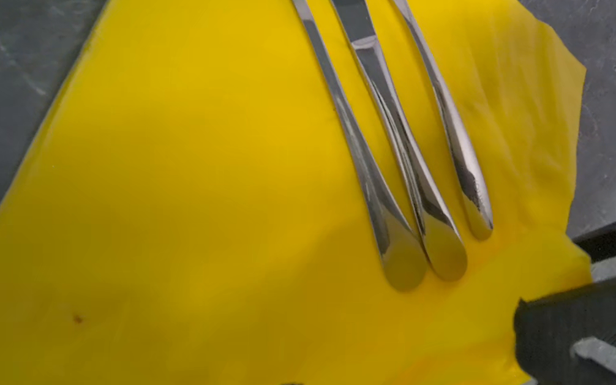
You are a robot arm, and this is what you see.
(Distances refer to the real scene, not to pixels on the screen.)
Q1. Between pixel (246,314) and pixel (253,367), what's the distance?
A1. 1.6 cm

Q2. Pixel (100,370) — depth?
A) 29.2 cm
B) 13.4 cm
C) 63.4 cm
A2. B) 13.4 cm

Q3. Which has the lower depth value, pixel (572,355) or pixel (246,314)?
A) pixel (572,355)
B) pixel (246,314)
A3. A) pixel (572,355)

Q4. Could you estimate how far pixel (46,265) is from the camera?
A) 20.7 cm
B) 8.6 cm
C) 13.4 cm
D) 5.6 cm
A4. C) 13.4 cm

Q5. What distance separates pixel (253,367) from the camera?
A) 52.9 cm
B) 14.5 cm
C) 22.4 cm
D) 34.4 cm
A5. B) 14.5 cm

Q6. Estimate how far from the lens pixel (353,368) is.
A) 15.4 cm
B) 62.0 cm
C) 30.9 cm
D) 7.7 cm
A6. A) 15.4 cm

